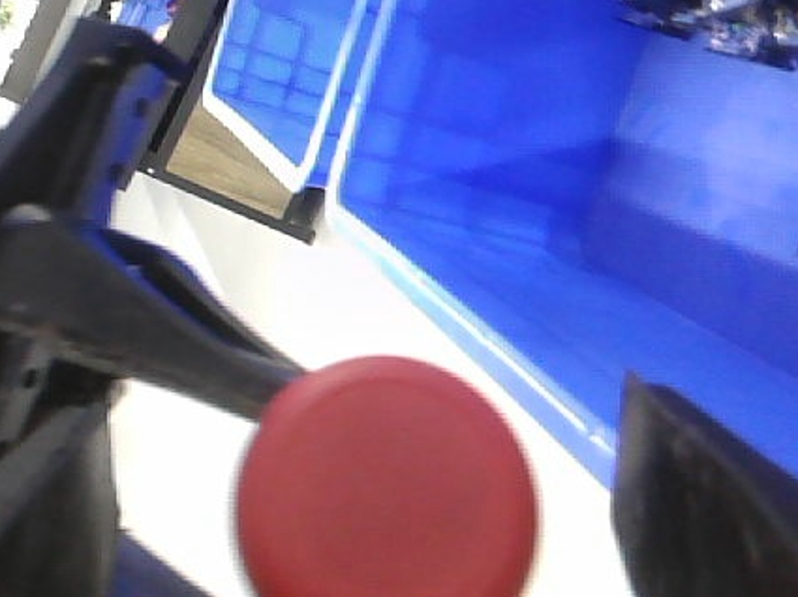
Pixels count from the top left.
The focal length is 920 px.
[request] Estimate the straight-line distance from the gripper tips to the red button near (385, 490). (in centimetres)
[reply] 0.5 cm
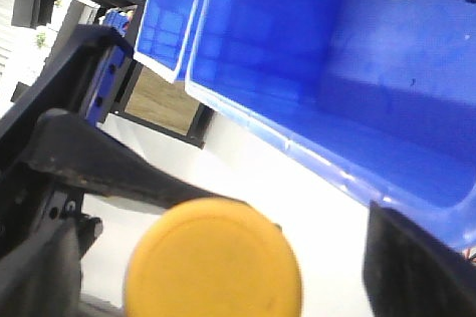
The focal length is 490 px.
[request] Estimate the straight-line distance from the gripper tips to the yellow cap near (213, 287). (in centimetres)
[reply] 1.2 cm
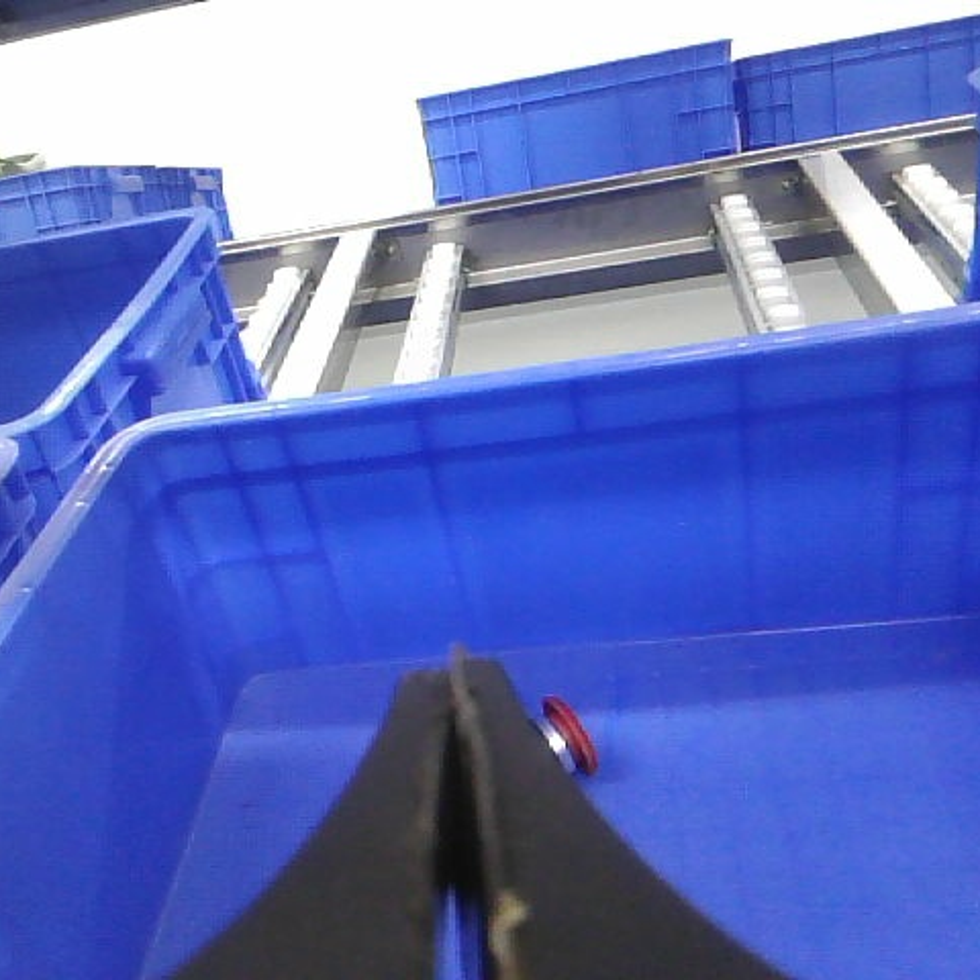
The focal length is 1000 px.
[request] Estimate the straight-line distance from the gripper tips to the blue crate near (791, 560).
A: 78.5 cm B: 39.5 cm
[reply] B: 39.5 cm
